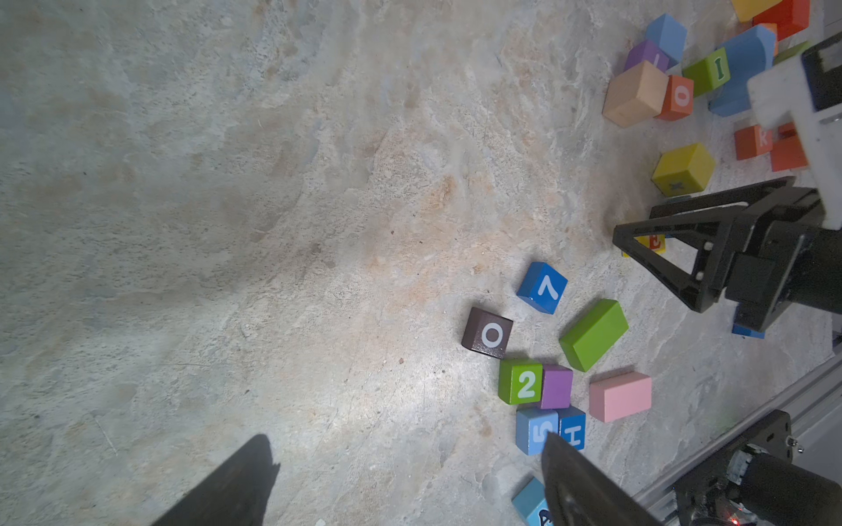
When listing objects in order starting from the image's left edge, does the pink block at x=621, y=395 come before or after the gripper? -> after
If you cropped rows off the bottom of the photo one at a time, which of the cube at x=682, y=174 or the pink block at x=621, y=395 would disappear first? -> the pink block
